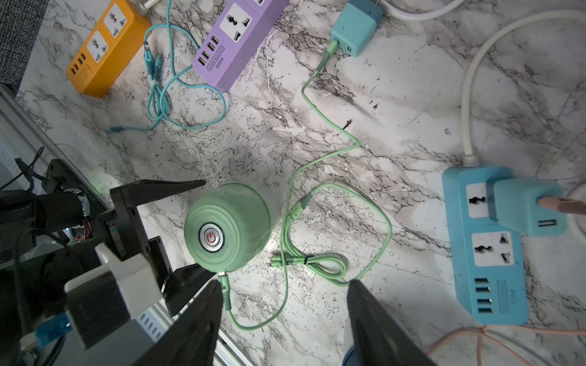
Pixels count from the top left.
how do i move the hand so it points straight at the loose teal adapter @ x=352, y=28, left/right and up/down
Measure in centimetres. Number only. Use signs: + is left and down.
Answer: -7.4, -12.6
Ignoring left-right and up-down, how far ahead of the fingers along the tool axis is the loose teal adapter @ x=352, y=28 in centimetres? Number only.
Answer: 21.9
